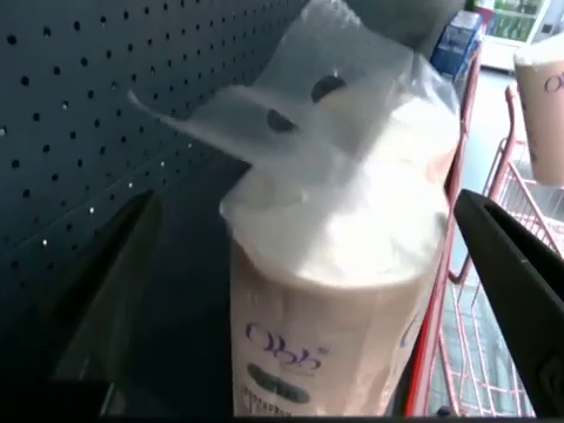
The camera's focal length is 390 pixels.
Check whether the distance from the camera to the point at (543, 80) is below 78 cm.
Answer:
Yes.
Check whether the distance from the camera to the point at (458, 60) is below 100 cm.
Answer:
Yes.
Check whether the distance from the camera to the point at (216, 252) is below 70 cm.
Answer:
Yes.
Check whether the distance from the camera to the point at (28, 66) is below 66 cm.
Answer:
Yes.
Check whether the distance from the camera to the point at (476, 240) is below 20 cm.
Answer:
Yes.
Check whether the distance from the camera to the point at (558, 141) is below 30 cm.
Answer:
No.
